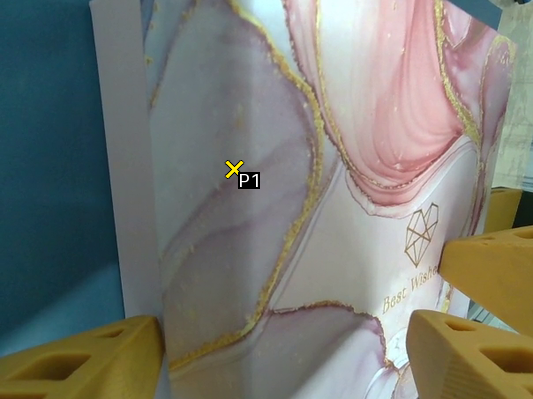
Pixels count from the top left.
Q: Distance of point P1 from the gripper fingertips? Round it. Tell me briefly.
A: The gap between the jaw tips and point P1 is about 6 cm.
